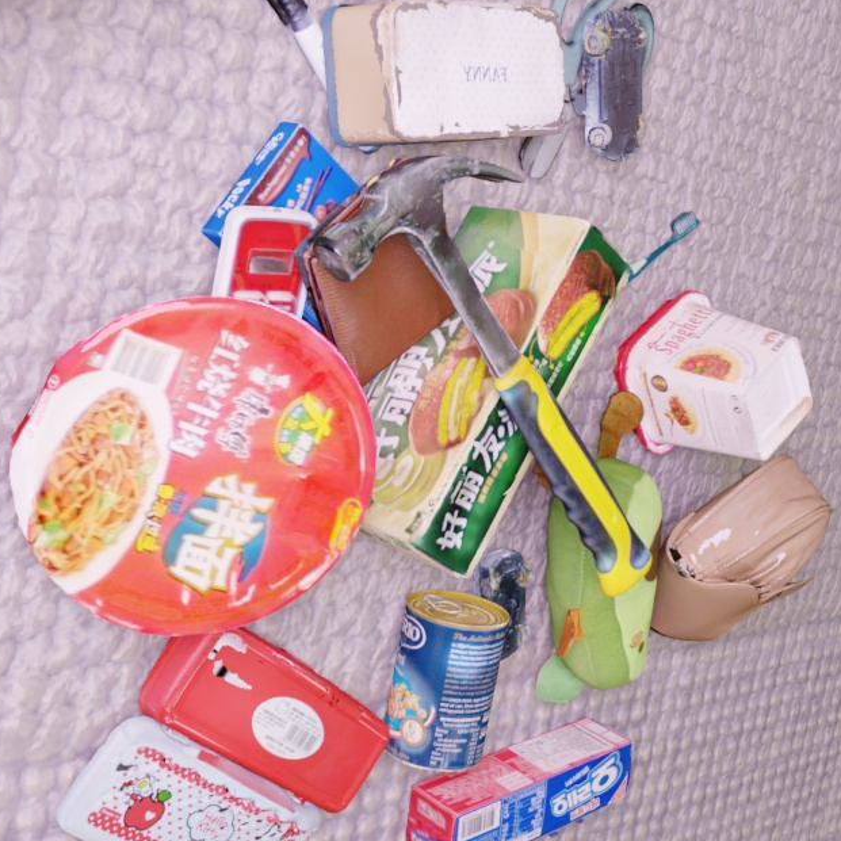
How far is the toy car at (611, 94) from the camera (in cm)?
88.8
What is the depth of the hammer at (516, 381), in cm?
75.1
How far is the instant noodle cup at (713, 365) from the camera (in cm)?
100.5
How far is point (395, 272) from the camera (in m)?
0.737
